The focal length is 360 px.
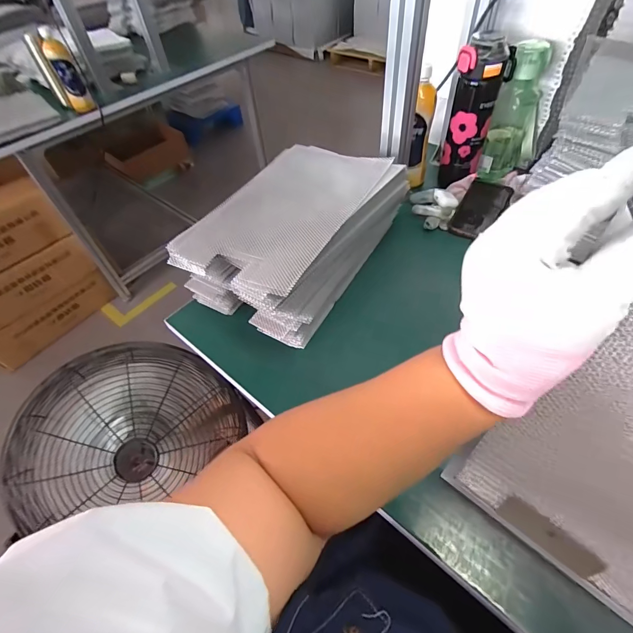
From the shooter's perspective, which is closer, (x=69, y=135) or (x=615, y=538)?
(x=615, y=538)

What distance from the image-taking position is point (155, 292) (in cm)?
171.3

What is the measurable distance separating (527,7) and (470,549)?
0.84m

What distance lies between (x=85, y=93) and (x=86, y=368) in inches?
42.16

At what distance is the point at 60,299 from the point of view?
1.46 m

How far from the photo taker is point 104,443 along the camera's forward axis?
71.8cm

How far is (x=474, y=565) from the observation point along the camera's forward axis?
361mm

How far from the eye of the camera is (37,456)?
2.236 ft

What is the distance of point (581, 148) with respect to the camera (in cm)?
47.2

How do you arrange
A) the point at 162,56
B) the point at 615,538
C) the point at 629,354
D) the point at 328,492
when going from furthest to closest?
1. the point at 162,56
2. the point at 615,538
3. the point at 328,492
4. the point at 629,354

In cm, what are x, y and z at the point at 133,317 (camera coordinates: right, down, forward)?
(-83.2, 0.3, 164.2)

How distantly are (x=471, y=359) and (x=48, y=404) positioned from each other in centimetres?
76.6

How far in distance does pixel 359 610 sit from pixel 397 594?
0.874ft

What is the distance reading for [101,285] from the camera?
5.401 ft

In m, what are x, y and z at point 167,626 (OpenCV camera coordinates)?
(-0.061, 0.127, 0.148)

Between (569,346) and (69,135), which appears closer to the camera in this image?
(569,346)

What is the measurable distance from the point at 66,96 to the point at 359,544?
1.65 metres

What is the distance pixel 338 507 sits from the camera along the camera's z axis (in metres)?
0.27

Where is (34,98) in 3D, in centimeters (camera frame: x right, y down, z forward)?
(-116.7, -90.1, 149.7)

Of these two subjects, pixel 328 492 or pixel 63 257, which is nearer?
pixel 328 492

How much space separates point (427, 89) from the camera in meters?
0.65

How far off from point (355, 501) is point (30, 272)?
1.64 meters

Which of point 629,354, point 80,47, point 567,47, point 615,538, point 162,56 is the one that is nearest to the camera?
point 629,354
